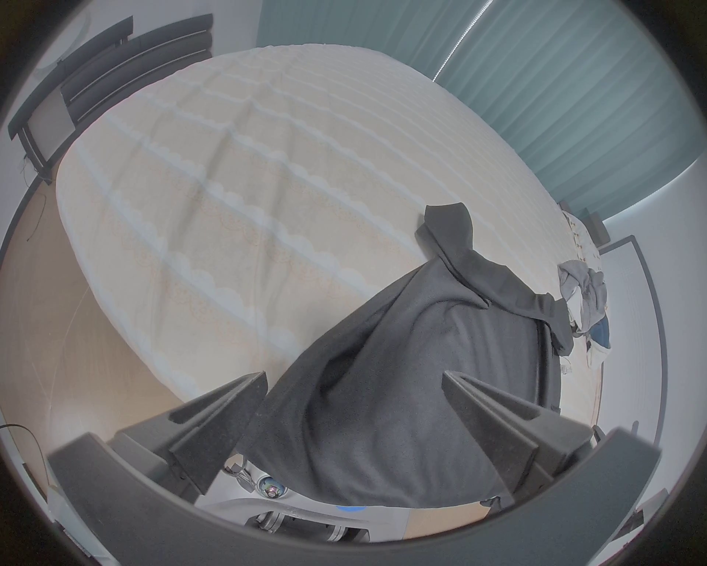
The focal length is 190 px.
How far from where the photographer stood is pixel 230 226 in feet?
0.491

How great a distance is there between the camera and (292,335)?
0.467ft

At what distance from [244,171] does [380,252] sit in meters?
0.168

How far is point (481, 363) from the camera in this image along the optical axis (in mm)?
190

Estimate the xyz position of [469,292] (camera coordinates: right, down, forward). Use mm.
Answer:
(138, 11, 206)

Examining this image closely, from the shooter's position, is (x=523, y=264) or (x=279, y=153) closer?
(x=279, y=153)

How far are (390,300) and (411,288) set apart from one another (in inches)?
1.07

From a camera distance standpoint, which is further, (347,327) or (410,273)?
(410,273)

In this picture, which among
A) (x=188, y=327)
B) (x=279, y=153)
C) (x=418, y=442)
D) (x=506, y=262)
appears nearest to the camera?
(x=188, y=327)

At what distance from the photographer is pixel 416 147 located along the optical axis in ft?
0.941

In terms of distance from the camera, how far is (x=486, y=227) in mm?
284

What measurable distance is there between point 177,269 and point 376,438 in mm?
218

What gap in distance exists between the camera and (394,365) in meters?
0.154

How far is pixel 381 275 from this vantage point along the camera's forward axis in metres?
0.185

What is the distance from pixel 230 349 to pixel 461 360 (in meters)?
0.218

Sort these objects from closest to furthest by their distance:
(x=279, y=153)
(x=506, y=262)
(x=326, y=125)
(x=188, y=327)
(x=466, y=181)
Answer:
(x=188, y=327), (x=279, y=153), (x=326, y=125), (x=506, y=262), (x=466, y=181)

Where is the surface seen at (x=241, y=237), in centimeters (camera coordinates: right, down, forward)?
(-9.8, -4.0, 15.1)

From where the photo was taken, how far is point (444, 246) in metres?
0.205

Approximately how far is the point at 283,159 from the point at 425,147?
0.879 ft

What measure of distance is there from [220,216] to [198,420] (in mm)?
165

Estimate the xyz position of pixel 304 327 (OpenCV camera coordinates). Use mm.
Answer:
(-39, 35, 147)

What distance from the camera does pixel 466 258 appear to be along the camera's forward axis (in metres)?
0.210

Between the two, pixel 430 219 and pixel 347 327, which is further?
pixel 430 219
